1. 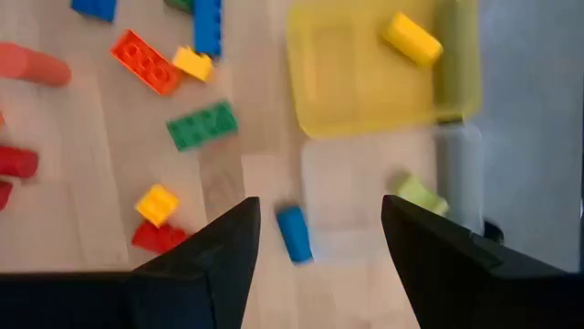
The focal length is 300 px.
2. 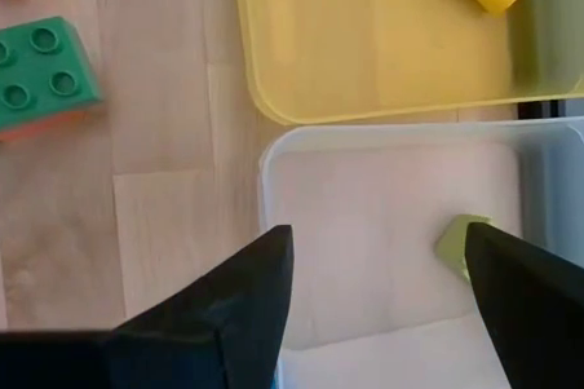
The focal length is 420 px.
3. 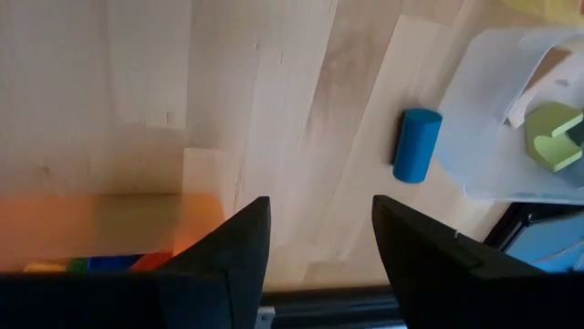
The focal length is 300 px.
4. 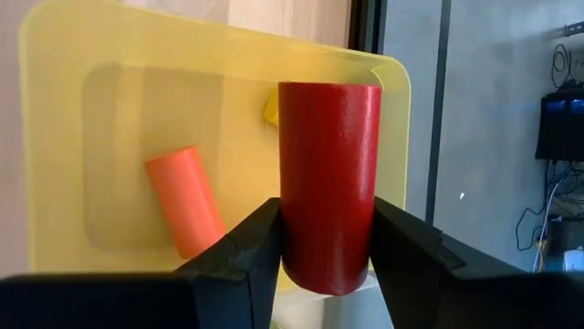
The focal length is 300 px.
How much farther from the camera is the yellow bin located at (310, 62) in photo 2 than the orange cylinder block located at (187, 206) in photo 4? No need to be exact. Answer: 3 inches.
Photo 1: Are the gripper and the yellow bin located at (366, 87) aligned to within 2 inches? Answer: Nope.
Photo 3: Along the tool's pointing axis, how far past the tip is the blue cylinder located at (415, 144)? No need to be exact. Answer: Approximately 6 inches.
